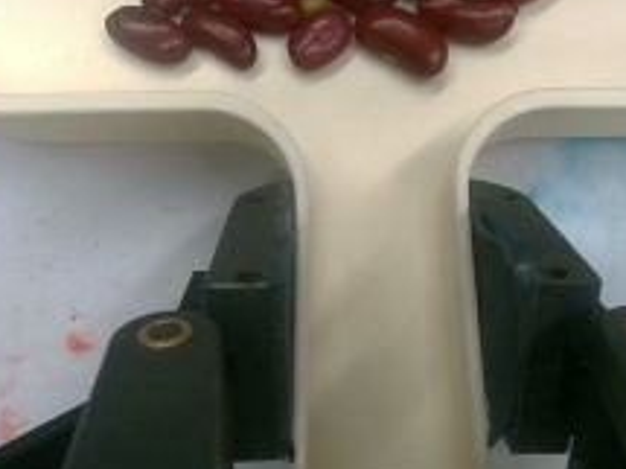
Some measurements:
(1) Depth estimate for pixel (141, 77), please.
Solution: Somewhere near 10.9 centimetres.
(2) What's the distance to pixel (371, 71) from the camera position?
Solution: About 10.8 centimetres from the camera.
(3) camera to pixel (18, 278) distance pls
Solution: Approximately 11.3 centimetres.
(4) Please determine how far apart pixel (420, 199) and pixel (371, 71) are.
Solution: About 2.4 centimetres apart.
